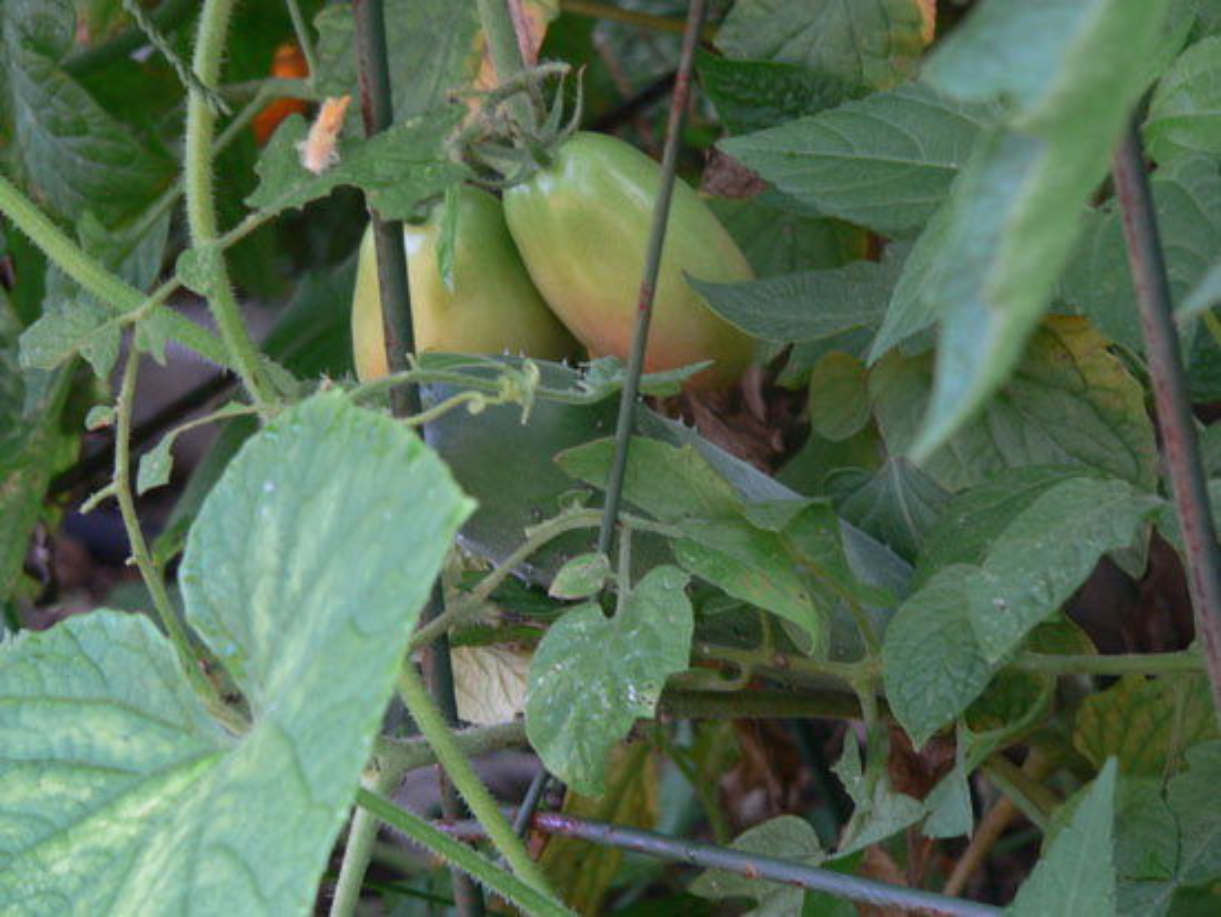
Question: How wide is the green tomato at (609, 258), for grasping purposes?
Answer: 0.059 meters.

Question: What's the distance from my viewpoint to the tomato calyx at (516, 132)?
Answer: 0.654 meters.

Question: What length does the tomato leaf at (604, 676) have?
Answer: 0.057 meters.

